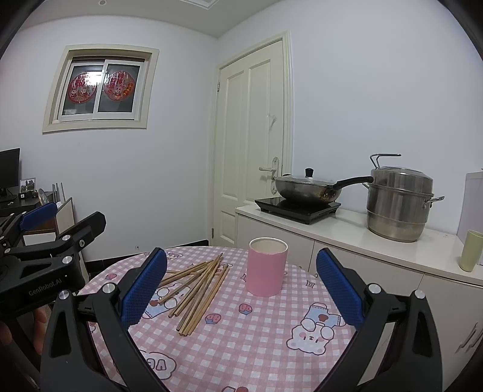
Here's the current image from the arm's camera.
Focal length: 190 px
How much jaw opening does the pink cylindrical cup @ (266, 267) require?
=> 77 millimetres
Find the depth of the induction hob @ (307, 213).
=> 625 millimetres
